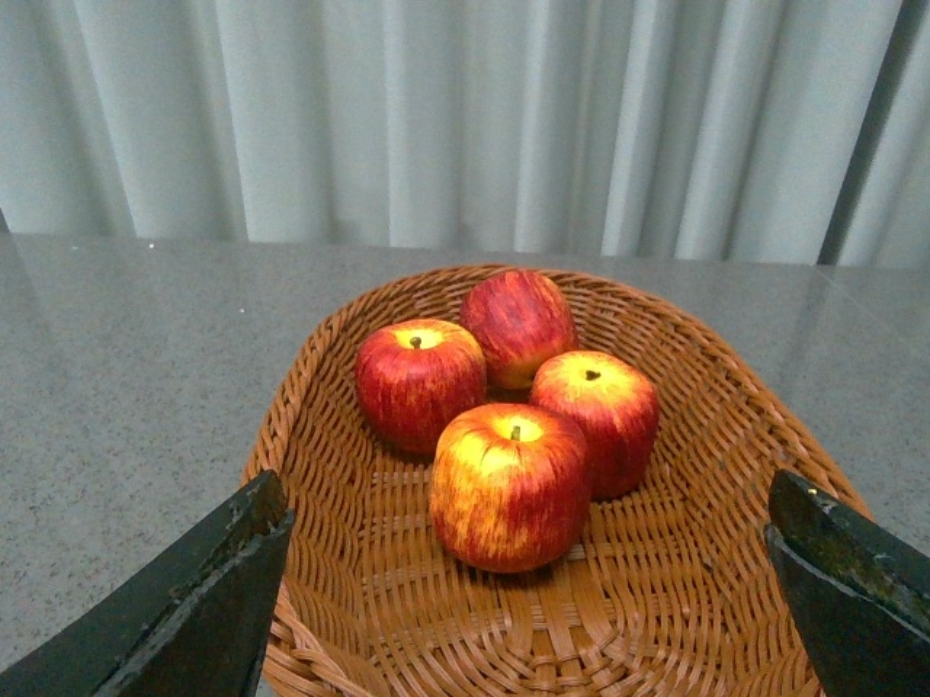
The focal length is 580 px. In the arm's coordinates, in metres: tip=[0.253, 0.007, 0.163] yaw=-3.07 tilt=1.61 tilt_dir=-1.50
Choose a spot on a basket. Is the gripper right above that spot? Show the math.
Basket: at (663, 603)
Where the gripper would land: below the image
Error right in the image ≈ 0.077 m
Error up in the image ≈ 0.088 m
Image right, in the arm's axes = (cos(yaw), sin(yaw)) = (cos(-3.07), sin(-3.07)) = (-0.997, -0.072)
Image up, in the arm's axes = (-sin(yaw), cos(yaw)) = (0.072, -0.997)
Move = error right × image right + error up × image up = 0.077 × (-0.997, -0.072) + 0.088 × (0.072, -0.997) = (-0.070, -0.093) m
Goal = tip + move = (0.253, 0.007) + (-0.070, -0.093) = (0.183, -0.086) m
Length of the move = √((-0.070)² + (-0.093)²) = 0.116 m
Lined up (within 0.02 m)? 0.116 ≥ 0.02, so no
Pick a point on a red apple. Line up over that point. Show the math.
Red apple: at (422, 373)
Where the gripper would land: below the image
Error right in the image ≈ -0.029 m
Error up in the image ≈ 0.173 m
Image right, in the arm's axes = (cos(yaw), sin(yaw)) = (cos(-3.07), sin(-3.07)) = (-0.997, -0.072)
Image up, in the arm's axes = (-sin(yaw), cos(yaw)) = (0.072, -0.997)
Move = error right × image right + error up × image up = -0.029 × (-0.997, -0.072) + 0.173 × (0.072, -0.997) = (0.041, -0.170) m
Goal = tip + move = (0.253, 0.007) + (0.041, -0.170) = (0.294, -0.163) m
Length of the move = √(0.041² + (-0.170)²) = 0.175 m
Lined up to begin with (within 0.02 m)? 0.175 ≥ 0.02, so no
